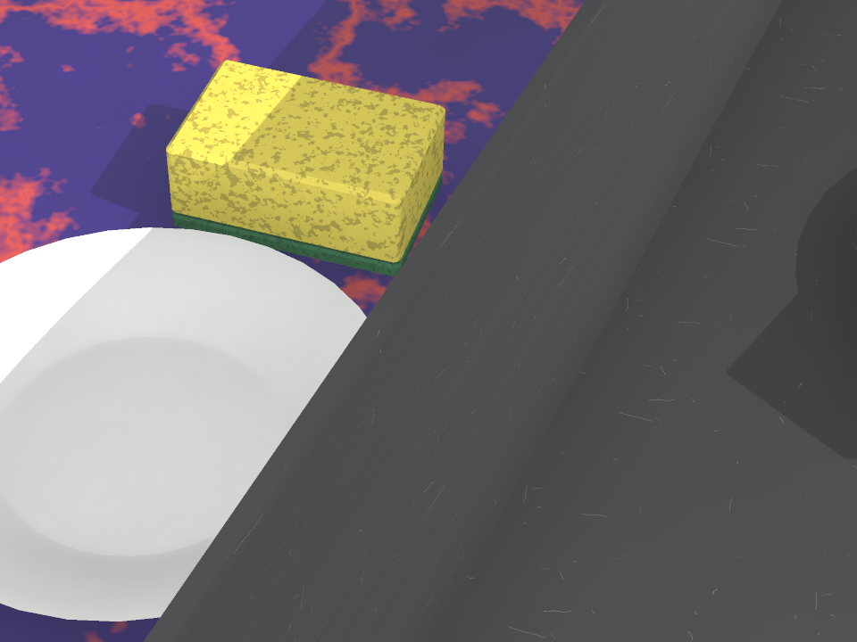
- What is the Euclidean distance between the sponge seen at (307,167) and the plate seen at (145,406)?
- 103 millimetres.
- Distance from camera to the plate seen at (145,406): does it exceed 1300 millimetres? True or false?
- False.
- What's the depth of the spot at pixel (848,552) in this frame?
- 544 millimetres.
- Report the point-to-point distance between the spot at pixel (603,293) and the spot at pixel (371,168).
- 93 millimetres.
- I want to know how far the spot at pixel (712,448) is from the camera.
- 572 millimetres.
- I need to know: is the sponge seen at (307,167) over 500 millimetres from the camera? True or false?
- True.
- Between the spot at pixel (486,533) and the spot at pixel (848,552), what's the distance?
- 113 millimetres.
